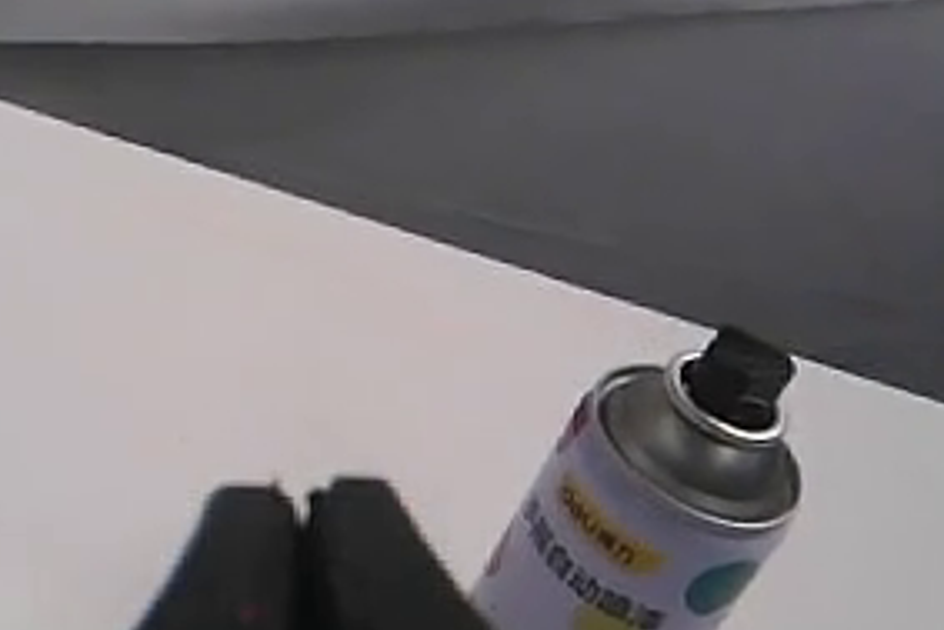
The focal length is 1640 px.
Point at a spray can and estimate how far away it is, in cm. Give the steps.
Pixel: (658, 548)
Endpoints: (554, 447), (746, 586)
Apparent size = √((746 − 554)² + (586 − 447)²) = 237 px
Actual size ≈ 5.7 cm
Depth = focal length × actual size / apparent size = 1640 × 5.7 / 237 = 39.4 cm
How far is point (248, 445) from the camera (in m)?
0.561
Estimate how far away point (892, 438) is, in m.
0.699
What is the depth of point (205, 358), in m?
0.590
